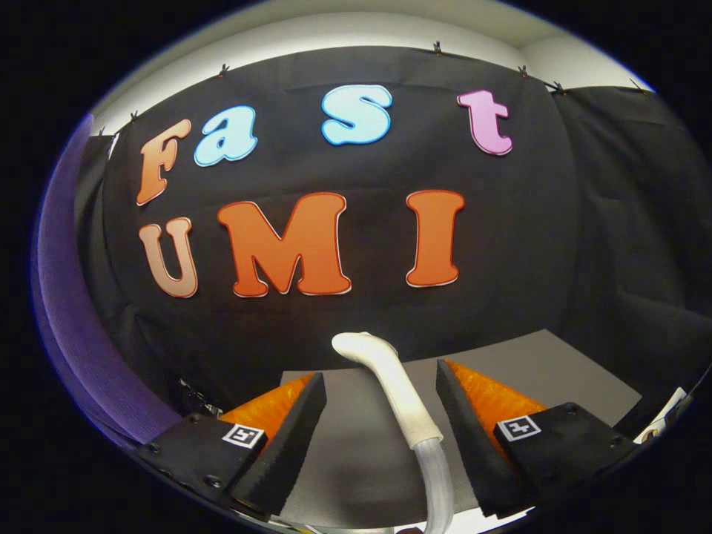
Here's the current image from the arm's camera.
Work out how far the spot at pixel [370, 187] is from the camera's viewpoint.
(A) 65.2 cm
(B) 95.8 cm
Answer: (A) 65.2 cm
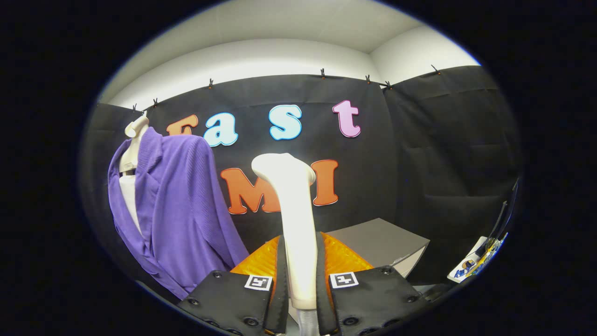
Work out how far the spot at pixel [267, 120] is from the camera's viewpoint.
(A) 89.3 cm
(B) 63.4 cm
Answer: (A) 89.3 cm
